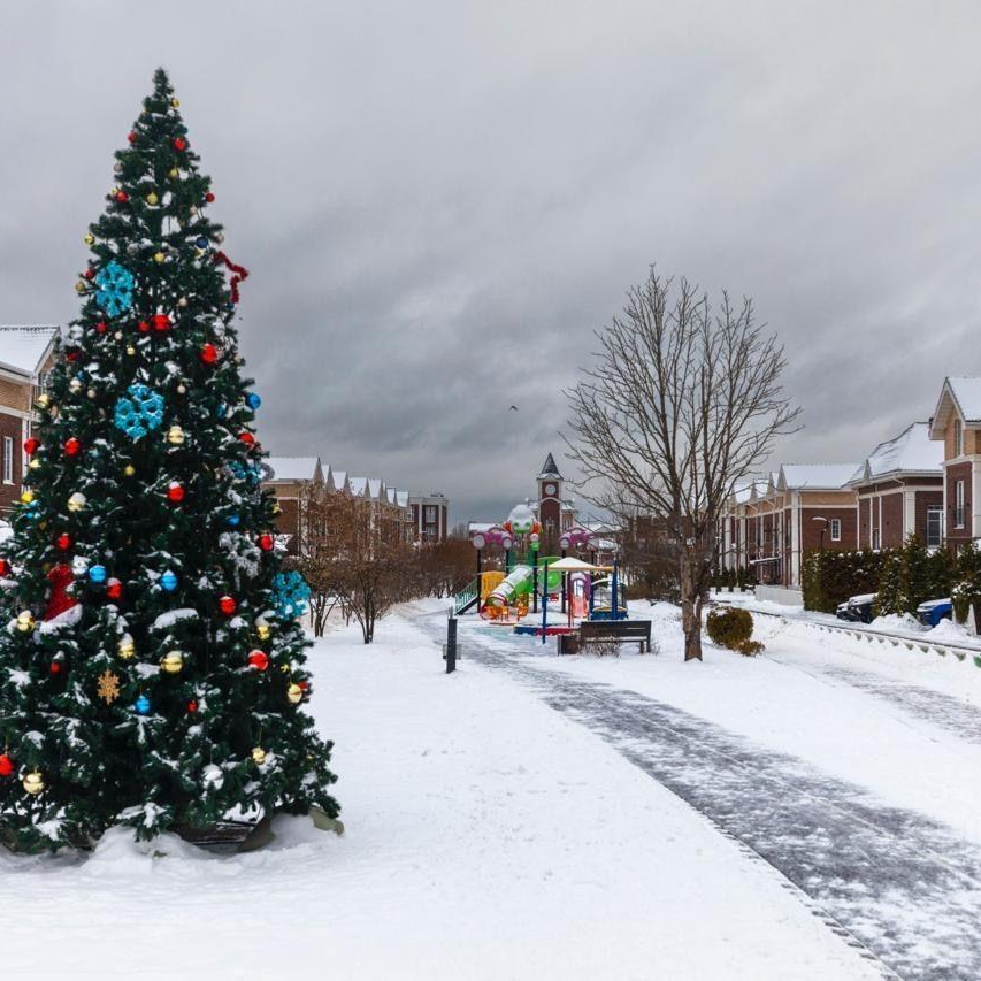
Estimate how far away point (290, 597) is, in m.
8.00
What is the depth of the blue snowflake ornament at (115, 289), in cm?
777.7
